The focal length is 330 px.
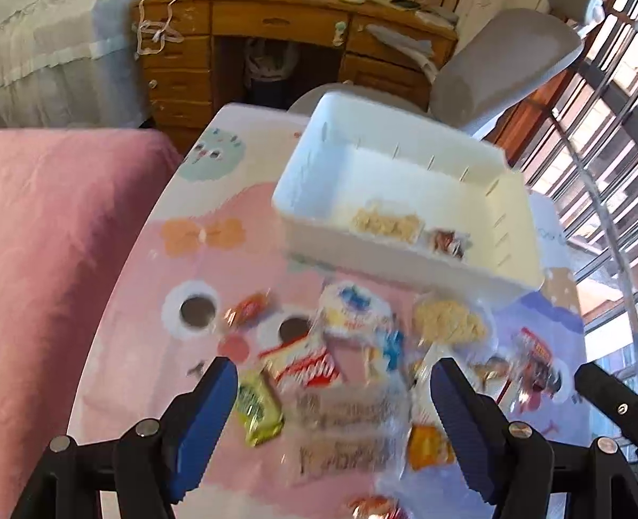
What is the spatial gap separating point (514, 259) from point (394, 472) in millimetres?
306

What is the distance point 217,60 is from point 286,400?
129.0cm

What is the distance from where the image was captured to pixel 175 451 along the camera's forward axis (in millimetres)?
67

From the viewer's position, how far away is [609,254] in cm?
44.9

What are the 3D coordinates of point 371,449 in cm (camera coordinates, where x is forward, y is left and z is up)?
(24.8, -4.5, -16.2)

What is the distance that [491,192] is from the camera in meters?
0.493

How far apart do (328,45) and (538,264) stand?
100.1 cm

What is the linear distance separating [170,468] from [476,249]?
461 millimetres

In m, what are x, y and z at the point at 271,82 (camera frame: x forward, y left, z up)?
(1.385, 0.228, 0.837)

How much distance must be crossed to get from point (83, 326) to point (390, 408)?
564 mm

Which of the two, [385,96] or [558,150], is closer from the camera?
[558,150]

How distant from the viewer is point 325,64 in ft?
4.430

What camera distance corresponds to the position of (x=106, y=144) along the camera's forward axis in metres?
0.625

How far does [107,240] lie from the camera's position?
56.2cm

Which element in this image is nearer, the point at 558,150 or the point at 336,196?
the point at 336,196

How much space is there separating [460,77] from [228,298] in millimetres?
805

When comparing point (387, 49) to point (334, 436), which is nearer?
point (334, 436)

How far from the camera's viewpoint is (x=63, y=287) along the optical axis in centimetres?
46.9

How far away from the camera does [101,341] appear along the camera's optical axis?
0.307 metres

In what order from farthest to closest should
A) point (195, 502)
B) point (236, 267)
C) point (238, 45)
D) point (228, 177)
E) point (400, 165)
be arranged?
point (238, 45) → point (400, 165) → point (228, 177) → point (236, 267) → point (195, 502)

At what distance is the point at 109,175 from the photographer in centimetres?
57.8

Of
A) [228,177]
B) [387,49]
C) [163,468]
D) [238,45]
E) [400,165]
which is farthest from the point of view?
[238,45]

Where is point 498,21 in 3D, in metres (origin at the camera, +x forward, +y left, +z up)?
(0.640, -0.490, 0.678)
